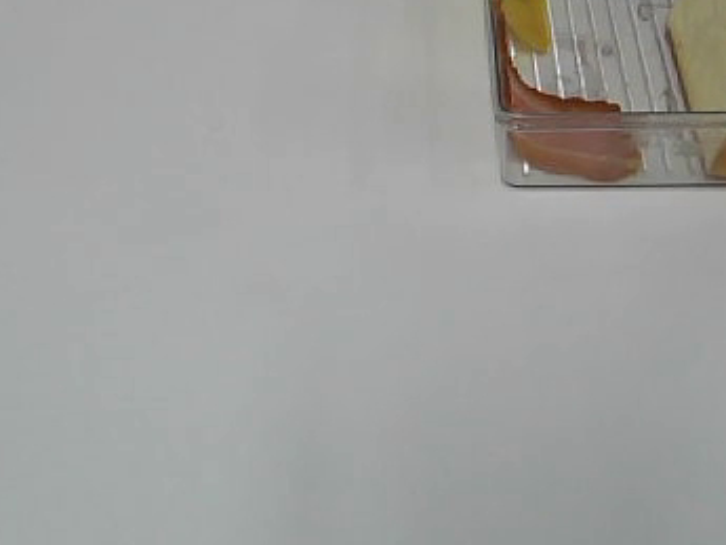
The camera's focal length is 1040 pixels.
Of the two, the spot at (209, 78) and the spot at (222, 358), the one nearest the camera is the spot at (222, 358).
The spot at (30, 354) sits 0.421 m from the camera.
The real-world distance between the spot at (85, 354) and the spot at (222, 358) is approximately 0.055 m.
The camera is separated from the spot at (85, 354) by 0.420 m.
